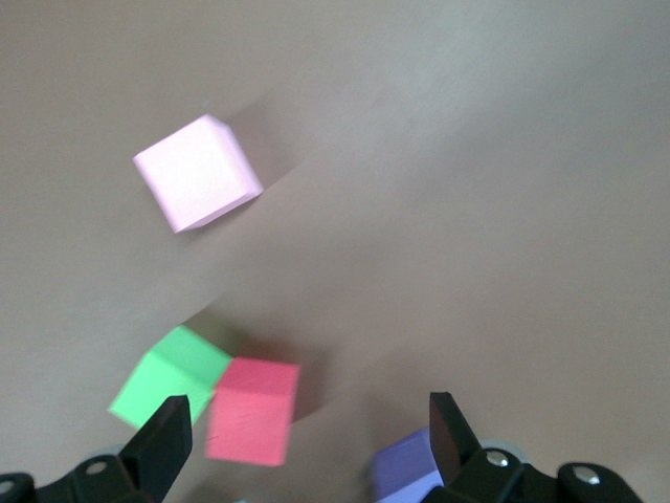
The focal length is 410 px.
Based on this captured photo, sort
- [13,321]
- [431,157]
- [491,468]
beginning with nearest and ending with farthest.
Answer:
1. [491,468]
2. [431,157]
3. [13,321]

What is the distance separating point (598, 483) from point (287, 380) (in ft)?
0.915

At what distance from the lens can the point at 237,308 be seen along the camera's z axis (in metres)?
0.366

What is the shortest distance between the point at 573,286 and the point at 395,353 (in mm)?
170

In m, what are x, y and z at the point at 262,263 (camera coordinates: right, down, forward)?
(-0.067, 0.009, 0.359)

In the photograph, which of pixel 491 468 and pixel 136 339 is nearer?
pixel 491 468

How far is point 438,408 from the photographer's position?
0.447ft

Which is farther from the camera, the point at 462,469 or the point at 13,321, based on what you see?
the point at 13,321

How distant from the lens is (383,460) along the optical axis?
0.372 m

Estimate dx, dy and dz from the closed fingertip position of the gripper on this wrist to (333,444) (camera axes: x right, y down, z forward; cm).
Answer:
(0.7, 12.4, 22.2)

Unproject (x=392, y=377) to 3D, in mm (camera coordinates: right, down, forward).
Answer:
(51, 115, 375)

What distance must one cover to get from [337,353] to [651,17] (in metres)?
0.383

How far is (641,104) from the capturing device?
336 millimetres

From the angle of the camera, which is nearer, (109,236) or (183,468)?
(109,236)

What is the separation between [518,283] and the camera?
0.360m

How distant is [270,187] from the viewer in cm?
34.9

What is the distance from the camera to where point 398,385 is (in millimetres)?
376

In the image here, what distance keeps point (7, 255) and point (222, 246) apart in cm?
19.4

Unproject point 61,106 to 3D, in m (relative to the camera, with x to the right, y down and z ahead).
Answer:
(-0.234, -0.124, 0.340)

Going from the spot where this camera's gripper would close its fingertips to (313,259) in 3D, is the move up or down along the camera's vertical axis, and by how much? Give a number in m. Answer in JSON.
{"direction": "up", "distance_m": 0.054}

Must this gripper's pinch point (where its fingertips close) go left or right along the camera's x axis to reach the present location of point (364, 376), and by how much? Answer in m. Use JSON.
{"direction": "right", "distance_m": 0.036}

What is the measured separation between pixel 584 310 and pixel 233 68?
372 millimetres

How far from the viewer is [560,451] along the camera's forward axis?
385mm

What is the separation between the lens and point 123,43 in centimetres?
33.2

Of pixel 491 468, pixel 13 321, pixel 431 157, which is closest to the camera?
pixel 491 468

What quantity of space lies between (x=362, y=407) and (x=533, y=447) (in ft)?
0.556

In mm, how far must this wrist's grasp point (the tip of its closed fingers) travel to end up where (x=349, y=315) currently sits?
204
